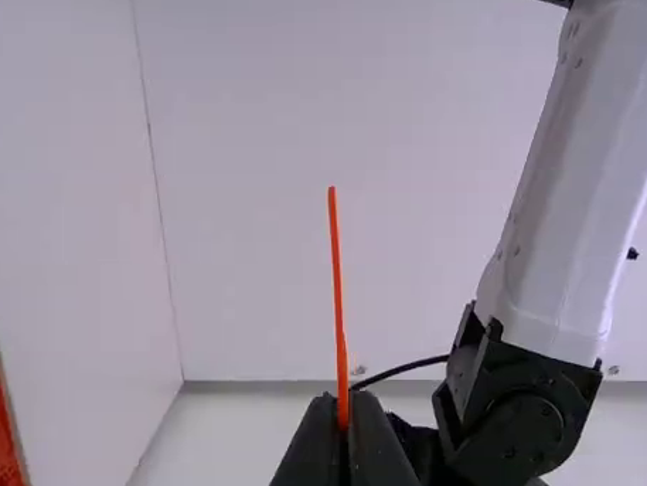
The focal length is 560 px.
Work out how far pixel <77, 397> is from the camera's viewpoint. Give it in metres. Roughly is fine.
0.62 metres

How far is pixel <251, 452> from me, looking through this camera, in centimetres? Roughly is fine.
83 centimetres

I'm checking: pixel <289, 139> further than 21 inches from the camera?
yep

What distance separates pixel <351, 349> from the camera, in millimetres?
924 millimetres

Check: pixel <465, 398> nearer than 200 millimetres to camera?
nope

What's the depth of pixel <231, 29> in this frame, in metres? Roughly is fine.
0.76 metres

